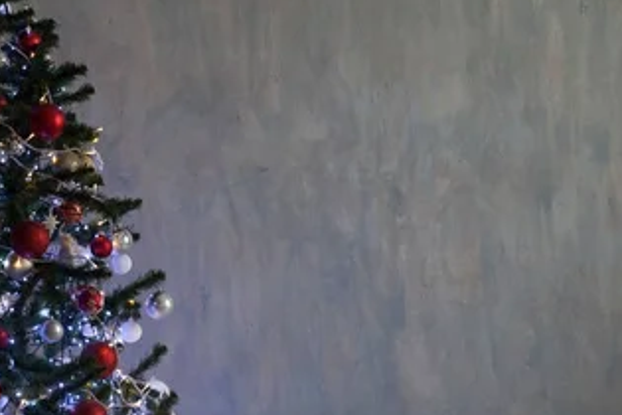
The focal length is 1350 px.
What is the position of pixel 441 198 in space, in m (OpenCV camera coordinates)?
(0.45, -0.03, 4.68)

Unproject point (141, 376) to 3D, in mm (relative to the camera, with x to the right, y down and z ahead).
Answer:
(-451, 449, 3581)

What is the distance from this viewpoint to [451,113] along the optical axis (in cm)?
468

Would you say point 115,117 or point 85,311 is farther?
point 115,117

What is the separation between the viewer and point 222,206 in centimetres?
467

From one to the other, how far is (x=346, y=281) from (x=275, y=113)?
0.63 metres

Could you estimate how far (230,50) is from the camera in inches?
184

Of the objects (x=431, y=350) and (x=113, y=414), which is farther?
(x=431, y=350)

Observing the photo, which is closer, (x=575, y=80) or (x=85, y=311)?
(x=85, y=311)

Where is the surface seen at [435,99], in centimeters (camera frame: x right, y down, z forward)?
(43, -37, 468)

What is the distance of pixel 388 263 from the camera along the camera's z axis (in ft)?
15.4

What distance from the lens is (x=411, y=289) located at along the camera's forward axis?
469 cm

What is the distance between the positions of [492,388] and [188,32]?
162cm

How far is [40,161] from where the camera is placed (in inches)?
129

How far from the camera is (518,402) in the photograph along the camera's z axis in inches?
185

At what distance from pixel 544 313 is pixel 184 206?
1.30m

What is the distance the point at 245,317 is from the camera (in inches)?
184

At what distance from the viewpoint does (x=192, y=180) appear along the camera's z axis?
15.3 ft

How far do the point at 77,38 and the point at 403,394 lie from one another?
1664 mm

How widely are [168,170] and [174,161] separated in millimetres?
40

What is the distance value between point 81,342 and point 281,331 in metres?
1.41
